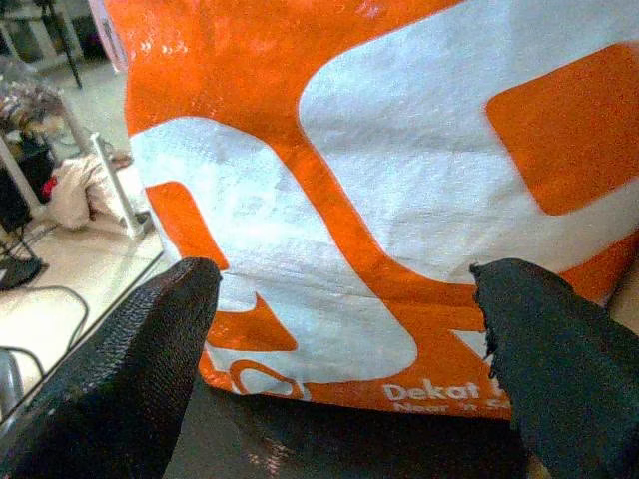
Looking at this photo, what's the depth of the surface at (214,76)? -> 16.9 cm or so.
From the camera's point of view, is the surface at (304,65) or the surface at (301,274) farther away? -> The surface at (301,274), it's more distant.
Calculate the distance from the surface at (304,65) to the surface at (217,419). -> Roughly 26.5 cm.
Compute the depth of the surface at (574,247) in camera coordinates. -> About 16.8 cm from the camera.
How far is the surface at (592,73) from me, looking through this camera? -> 13.1 cm or so.
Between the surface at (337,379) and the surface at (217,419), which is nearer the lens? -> It's the surface at (337,379).
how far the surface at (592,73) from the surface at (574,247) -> Close to 7.1 cm.
